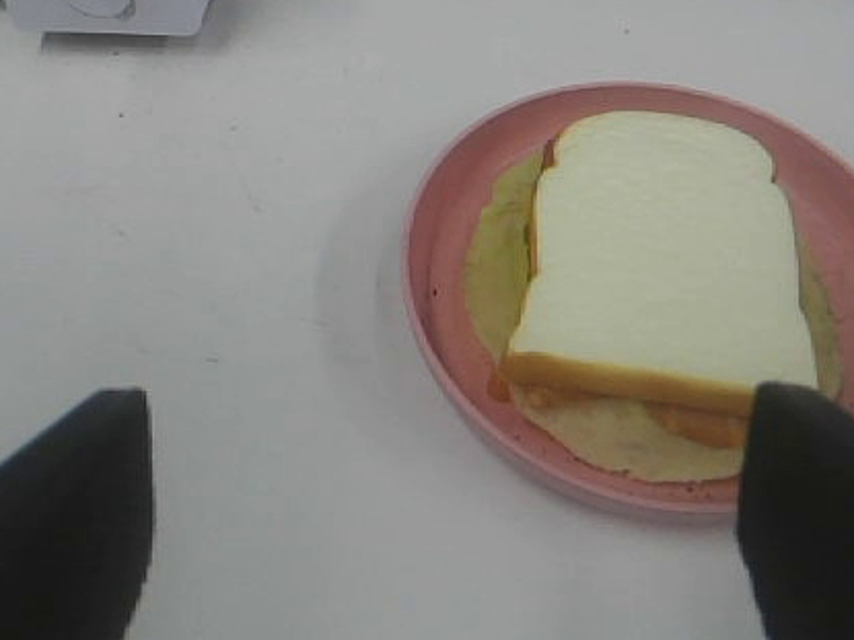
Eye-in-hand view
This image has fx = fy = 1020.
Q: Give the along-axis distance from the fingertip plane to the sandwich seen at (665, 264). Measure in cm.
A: 24.1
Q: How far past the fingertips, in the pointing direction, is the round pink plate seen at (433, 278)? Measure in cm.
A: 27.5
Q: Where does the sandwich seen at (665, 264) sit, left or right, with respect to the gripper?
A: right
